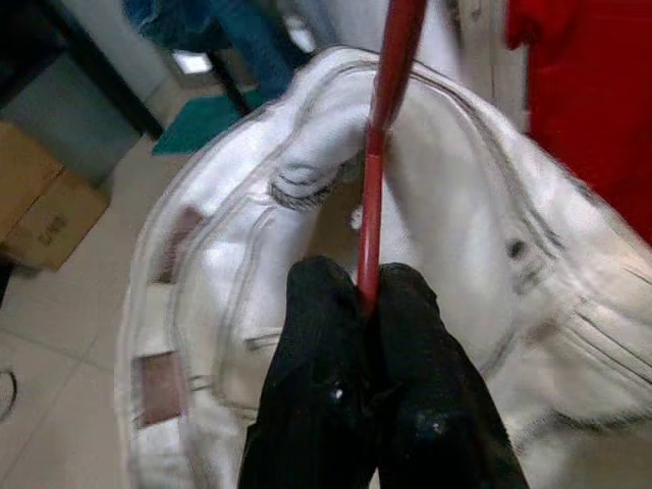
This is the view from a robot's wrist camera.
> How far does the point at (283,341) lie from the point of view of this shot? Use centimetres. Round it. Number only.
7
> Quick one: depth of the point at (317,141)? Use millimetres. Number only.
114
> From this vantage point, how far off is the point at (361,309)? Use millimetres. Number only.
80
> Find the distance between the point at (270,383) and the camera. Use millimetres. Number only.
64
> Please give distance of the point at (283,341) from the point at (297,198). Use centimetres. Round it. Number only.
7
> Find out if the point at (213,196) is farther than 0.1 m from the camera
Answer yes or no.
Yes.
